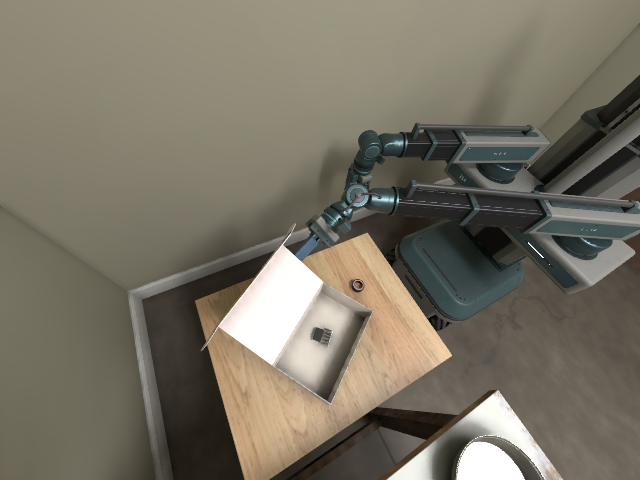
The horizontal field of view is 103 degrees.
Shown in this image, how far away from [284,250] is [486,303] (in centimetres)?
107.3

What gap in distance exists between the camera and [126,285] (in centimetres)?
110.9

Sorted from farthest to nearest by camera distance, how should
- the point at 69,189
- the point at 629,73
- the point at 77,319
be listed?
1. the point at 629,73
2. the point at 77,319
3. the point at 69,189

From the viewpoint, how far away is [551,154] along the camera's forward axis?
0.916 meters

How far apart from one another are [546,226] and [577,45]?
1.239m

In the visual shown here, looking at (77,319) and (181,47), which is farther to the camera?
(77,319)

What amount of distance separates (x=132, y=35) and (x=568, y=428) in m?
2.046

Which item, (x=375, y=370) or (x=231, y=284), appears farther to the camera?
(x=231, y=284)

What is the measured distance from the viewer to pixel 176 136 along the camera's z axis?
699 millimetres

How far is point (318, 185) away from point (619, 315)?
1.906 metres

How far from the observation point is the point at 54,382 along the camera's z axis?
0.598 m

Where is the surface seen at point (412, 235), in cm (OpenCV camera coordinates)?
(48.2, -2.3, 132.9)

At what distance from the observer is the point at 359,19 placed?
0.676 m

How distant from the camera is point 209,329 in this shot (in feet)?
2.078

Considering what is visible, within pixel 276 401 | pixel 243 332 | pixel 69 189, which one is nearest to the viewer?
pixel 243 332

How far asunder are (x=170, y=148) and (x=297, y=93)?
400mm

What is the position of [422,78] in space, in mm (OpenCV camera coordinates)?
(380, -599, 945)

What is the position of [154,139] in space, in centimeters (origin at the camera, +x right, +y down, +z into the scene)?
(-44.1, -26.8, 67.9)

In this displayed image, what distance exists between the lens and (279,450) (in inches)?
20.75

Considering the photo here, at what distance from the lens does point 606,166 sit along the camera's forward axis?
796mm

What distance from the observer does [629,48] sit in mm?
1389

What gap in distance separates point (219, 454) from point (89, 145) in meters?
1.112

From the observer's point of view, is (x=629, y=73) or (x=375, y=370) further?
(x=629, y=73)
